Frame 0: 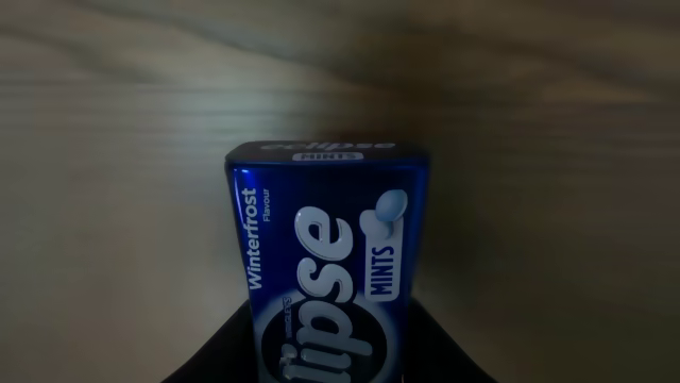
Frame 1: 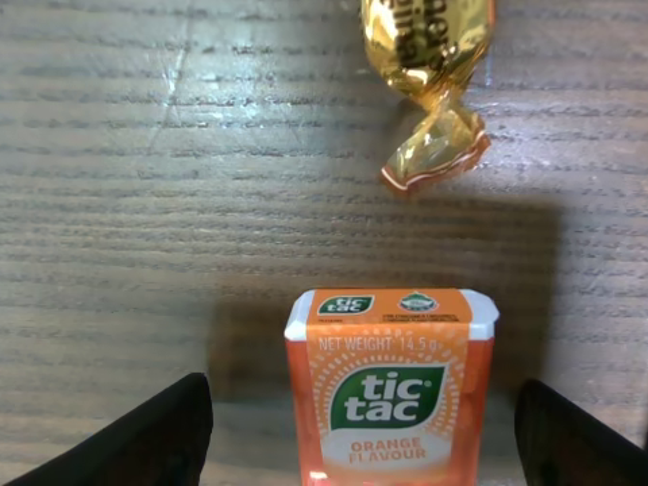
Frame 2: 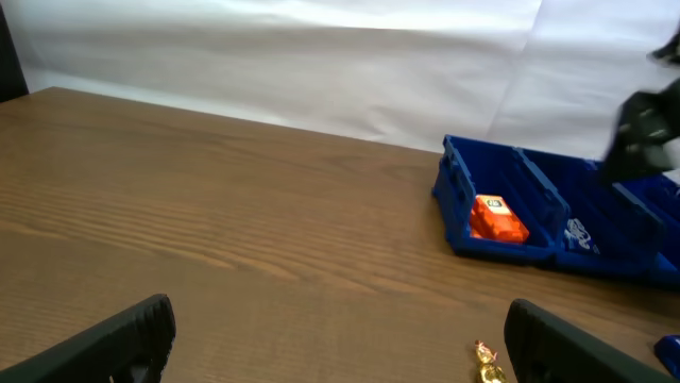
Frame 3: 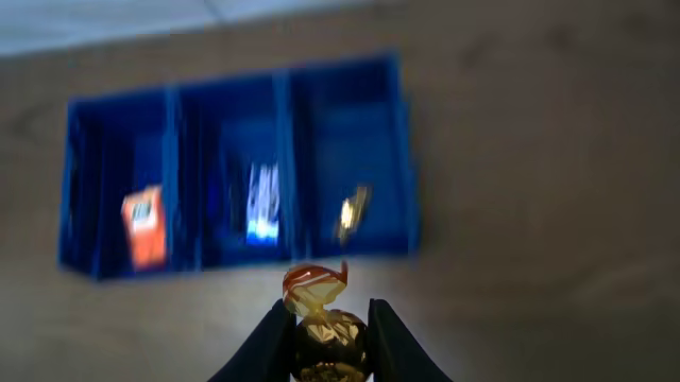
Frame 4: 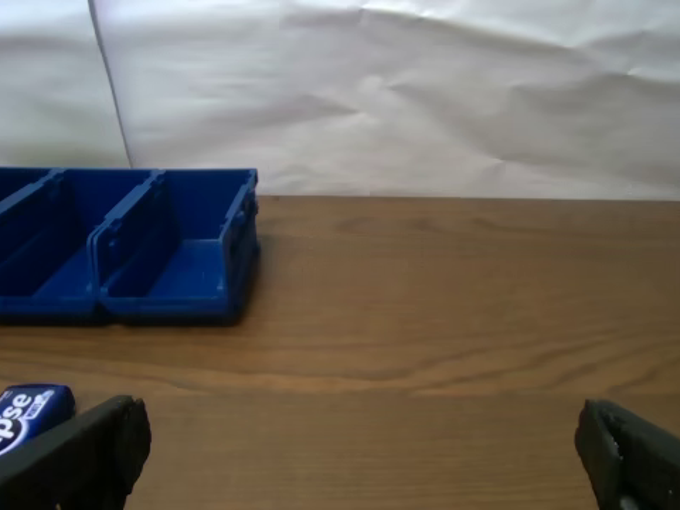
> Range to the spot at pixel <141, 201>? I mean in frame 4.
16.5 inches.
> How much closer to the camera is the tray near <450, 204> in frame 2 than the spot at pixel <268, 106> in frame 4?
6.0 inches.
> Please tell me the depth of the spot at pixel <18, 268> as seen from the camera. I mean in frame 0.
5.7 inches.
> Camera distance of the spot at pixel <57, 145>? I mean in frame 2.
18.4 inches.
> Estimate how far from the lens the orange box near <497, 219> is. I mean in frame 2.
14.7 inches.
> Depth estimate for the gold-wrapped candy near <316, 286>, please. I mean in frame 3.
3.5 inches.
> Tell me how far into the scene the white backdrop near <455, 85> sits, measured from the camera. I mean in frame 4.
21.3 inches.
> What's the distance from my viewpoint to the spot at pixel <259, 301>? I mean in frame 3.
13.3 inches.
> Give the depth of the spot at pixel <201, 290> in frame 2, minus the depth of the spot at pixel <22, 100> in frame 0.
6.6 inches.
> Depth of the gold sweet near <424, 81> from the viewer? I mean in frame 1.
2.5 inches.
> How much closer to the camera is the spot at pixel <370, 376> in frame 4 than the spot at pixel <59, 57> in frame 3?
3.5 inches.
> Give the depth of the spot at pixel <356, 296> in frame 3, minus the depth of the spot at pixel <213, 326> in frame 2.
2.3 inches.
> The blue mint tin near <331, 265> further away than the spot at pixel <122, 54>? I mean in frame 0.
No.
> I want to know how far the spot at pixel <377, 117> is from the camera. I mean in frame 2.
23.4 inches.
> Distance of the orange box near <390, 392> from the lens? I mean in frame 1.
3.0 inches.
